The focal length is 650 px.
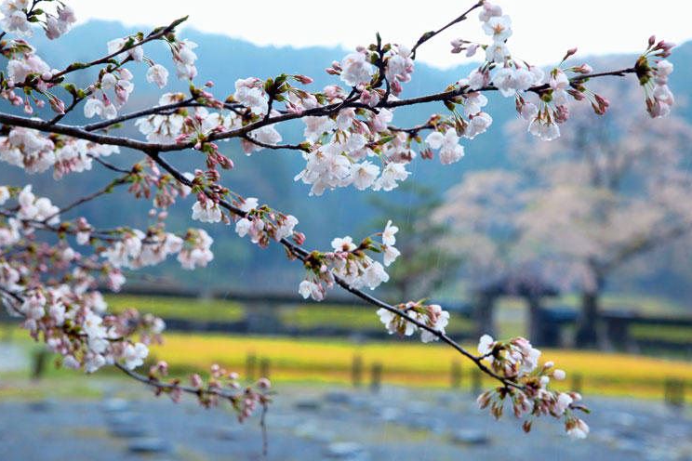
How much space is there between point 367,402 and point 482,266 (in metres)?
7.87

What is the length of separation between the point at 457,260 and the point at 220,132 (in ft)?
52.6

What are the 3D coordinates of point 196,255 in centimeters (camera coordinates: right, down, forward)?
(-41, 7, 177)

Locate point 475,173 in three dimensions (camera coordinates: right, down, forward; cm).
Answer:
(365, -161, 1810)

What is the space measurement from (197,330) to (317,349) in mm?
2661

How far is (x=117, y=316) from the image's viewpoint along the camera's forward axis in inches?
77.1

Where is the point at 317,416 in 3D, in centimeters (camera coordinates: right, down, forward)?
(-36, 236, 816)

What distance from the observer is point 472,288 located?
52.6 feet

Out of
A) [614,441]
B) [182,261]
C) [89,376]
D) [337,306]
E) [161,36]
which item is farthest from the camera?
[337,306]

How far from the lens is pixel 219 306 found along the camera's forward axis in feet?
49.6

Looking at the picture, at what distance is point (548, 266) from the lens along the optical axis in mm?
15860

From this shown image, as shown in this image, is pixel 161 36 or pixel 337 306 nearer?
pixel 161 36

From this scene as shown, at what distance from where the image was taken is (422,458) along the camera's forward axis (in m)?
6.16

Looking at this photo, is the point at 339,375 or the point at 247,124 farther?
the point at 339,375

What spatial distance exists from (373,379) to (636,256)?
29.4 feet

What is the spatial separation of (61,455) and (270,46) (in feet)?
15.8

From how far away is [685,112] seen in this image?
20.2 m

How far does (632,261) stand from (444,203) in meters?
5.01

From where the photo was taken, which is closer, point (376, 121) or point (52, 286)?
point (376, 121)

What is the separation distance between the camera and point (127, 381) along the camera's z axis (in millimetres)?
10781

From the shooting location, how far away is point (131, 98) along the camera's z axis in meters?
16.4

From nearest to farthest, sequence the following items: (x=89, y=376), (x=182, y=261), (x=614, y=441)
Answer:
1. (x=182, y=261)
2. (x=614, y=441)
3. (x=89, y=376)

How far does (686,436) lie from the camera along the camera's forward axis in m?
8.02
